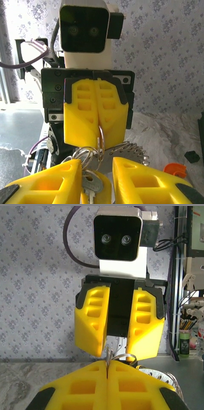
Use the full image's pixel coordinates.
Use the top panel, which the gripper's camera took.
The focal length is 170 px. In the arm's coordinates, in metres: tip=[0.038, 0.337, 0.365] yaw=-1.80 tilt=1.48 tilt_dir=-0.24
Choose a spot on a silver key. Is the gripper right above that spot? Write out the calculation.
Silver key: at (92, 184)
Where the gripper would land: (95, 184)
Offset right in the image ≈ -0.001 m
Offset up in the image ≈ 0.001 m
Image right, in the arm's axes = (cos(yaw), sin(yaw)) = (cos(-1.80), sin(-1.80)) = (-0.227, -0.974)
Image up, in the arm's axes = (-sin(yaw), cos(yaw)) = (0.974, -0.227)
Move = offset right × image right + offset up × image up = -0.001 × (-0.227, -0.974) + 0.001 × (0.974, -0.227) = (0.001, 0.001) m
Goal = tip + move = (0.038, 0.337) + (0.001, 0.001) = (0.039, 0.338) m
Distance to move = √(0.001² + 0.001²) = 0.001 m
Lined up (within 0.02 m)? 0.001 < 0.02, so yes
